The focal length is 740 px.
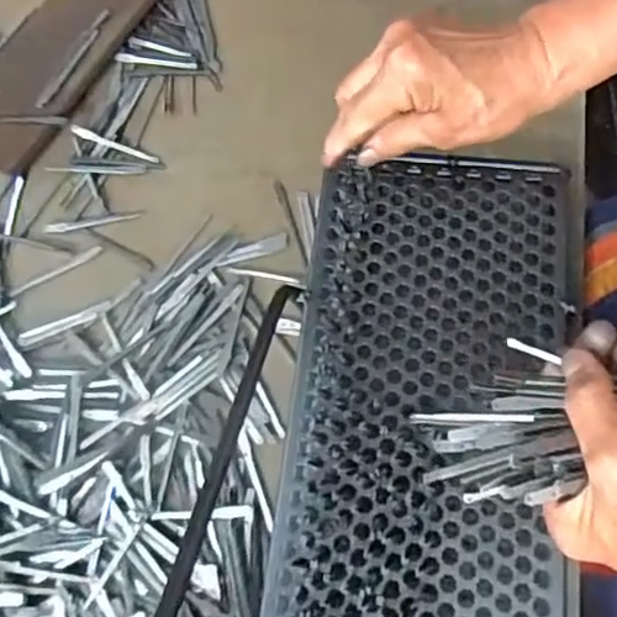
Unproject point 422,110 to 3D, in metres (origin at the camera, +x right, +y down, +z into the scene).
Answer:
(0.058, -0.101, 0.362)

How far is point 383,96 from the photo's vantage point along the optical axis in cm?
35.4

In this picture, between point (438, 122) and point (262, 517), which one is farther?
point (262, 517)

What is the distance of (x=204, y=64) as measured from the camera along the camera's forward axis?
55.1 cm

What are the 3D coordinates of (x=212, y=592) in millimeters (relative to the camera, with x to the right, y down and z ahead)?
(-51, 155, 455)

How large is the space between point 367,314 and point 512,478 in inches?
4.91

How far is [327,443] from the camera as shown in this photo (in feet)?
1.313

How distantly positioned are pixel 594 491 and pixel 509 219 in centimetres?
16.8

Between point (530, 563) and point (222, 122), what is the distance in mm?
355

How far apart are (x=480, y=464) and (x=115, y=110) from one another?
0.383 m

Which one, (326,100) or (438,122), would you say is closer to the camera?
(438,122)

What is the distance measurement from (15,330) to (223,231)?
0.153 m

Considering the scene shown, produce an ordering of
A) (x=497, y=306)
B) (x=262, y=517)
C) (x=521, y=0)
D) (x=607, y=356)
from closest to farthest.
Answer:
(x=607, y=356)
(x=497, y=306)
(x=262, y=517)
(x=521, y=0)

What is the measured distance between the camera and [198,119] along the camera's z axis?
0.546 meters

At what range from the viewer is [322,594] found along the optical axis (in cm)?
38.3

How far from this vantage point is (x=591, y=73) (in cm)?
34.5

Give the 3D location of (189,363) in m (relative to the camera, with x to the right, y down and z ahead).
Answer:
(-0.075, 0.032, 0.493)

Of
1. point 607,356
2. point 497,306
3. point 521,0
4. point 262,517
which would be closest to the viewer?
point 607,356

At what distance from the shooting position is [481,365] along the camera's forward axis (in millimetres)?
395

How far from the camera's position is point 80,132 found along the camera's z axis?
0.545 meters

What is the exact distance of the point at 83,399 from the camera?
49.7 centimetres

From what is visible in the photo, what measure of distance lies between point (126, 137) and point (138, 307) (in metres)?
0.133

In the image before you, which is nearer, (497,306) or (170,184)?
(497,306)
